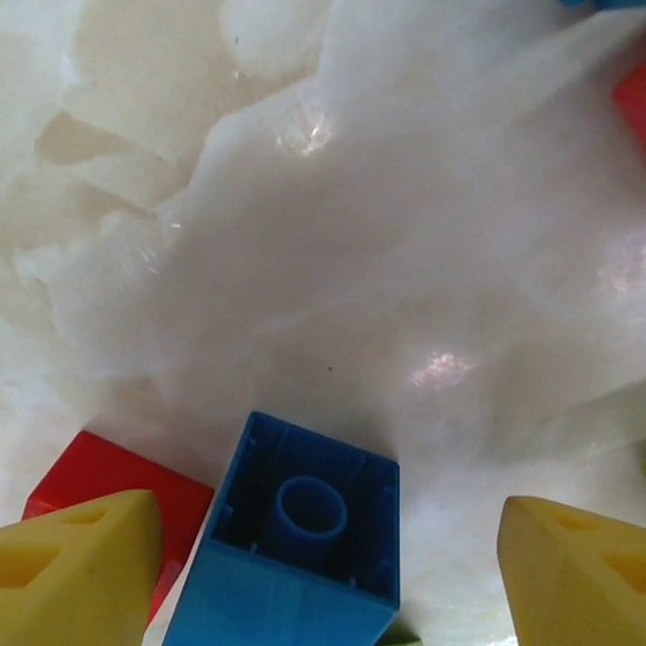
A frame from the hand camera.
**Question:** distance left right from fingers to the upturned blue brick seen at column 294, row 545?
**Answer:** That's 0.006 m left.

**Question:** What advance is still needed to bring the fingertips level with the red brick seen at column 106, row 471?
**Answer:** That'd be 0.015 m.

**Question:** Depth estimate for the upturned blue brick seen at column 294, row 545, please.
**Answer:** Around 0.086 m.

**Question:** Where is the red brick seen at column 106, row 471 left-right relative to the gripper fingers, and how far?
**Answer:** Roughly 0.046 m left.

